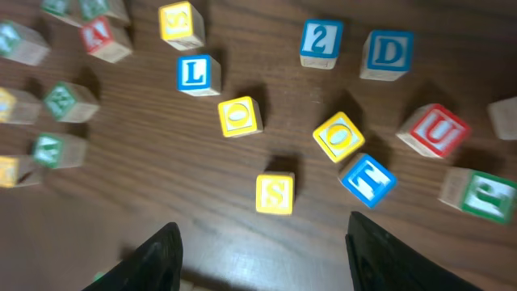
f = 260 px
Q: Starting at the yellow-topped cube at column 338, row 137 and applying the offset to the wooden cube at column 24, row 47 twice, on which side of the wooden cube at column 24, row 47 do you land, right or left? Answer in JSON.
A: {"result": "left"}
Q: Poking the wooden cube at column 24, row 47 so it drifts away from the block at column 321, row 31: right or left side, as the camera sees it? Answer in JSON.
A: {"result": "right"}
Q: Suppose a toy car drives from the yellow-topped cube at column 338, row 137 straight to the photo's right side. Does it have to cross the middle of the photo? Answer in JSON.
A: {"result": "no"}
